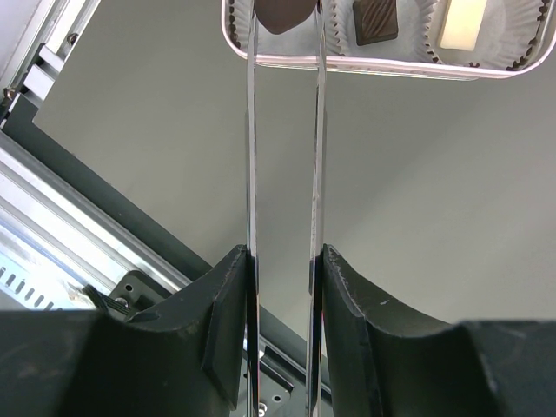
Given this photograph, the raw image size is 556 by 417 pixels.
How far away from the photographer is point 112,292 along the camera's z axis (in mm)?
319

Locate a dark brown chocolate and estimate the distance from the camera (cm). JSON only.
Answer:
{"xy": [282, 13], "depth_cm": 18.9}

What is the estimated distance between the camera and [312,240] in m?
0.274

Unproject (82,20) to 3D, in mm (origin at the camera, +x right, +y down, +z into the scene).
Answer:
(-159, -150, 266)

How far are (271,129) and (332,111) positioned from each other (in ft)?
0.158

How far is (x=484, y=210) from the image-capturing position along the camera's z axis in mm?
269

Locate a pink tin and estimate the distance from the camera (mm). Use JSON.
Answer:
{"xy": [373, 68], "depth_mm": 206}

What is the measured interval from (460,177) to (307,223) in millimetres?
125

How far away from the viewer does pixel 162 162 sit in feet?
0.919

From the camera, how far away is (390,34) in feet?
0.719

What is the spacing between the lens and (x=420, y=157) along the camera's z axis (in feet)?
0.855

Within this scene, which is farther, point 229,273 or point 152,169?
point 152,169

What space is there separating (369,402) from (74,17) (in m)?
0.331

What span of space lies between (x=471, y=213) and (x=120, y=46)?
30.2cm

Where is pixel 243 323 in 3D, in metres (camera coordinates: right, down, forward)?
(-0.014, 0.043, 0.126)

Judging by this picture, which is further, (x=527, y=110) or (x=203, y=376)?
(x=527, y=110)

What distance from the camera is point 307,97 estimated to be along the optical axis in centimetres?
25.4

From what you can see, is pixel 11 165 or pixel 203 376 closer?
pixel 203 376

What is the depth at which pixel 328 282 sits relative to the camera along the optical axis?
116 mm

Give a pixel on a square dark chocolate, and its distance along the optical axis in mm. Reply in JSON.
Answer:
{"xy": [375, 19], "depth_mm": 216}
